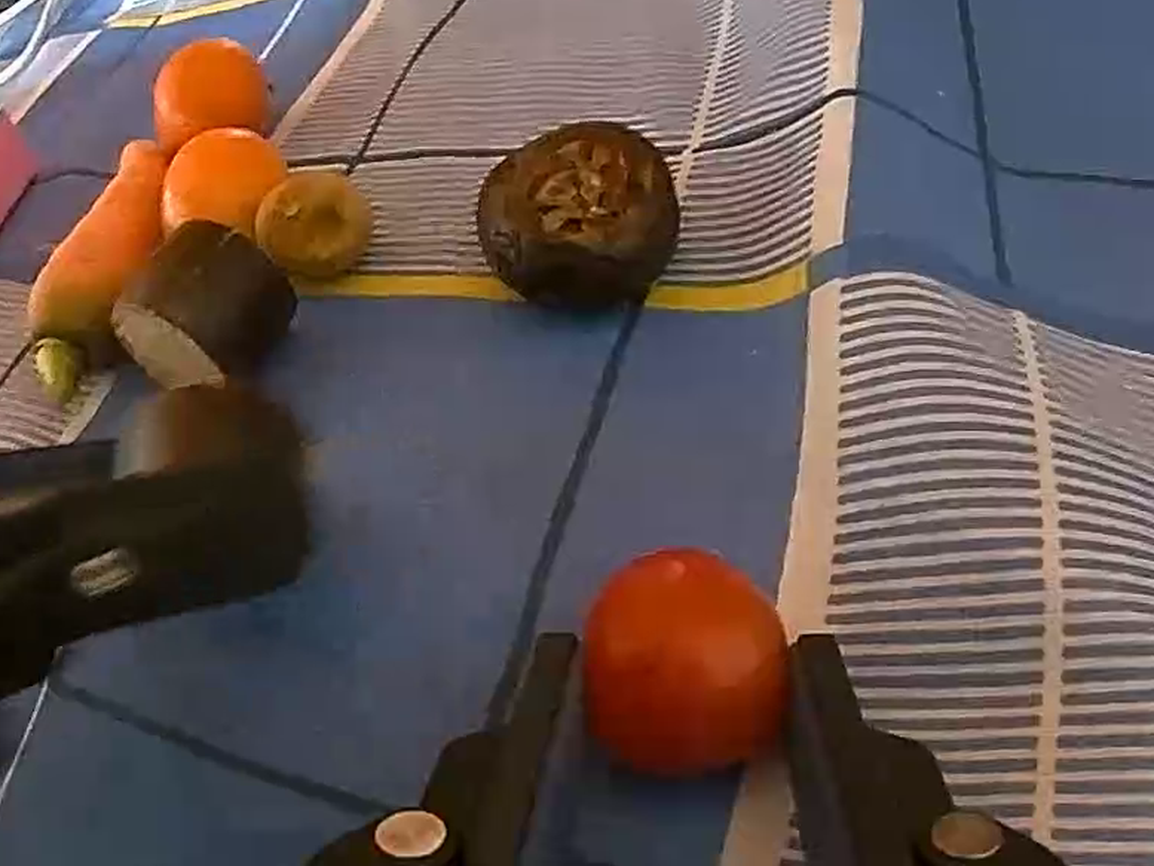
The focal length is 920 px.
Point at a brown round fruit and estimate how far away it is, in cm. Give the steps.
Pixel: (575, 214)
Edge pixels: (477, 215), (679, 215)
Size in the image = 679 - 477 = 202 px
Physical size ≈ 4.1 cm
Depth = focal length · physical size / size in the image = 920 · 4.1 / 202 = 18.7 cm
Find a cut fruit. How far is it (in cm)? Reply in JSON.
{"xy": [312, 229], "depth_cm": 19.0}
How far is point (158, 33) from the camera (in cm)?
32.1
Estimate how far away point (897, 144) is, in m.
0.179
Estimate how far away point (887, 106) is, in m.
0.186
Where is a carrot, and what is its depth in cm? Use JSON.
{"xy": [89, 269], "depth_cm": 18.4}
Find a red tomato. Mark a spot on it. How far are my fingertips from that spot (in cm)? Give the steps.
Where the fingertips would meet: pixel (692, 668), depth ≈ 12.9 cm
Red tomato: pixel (683, 651), depth ≈ 11.1 cm
Forward = object depth - fingertip depth = 11.1 - 12.9 = -1.8 cm
Right of the fingertips ≈ -0.1 cm
Down from the fingertips ≈ -0.7 cm
Total distance = √(forward² + right² + down²) = √((-1.8)² + (-0.1)² + (-0.7)²) = 1.9 cm
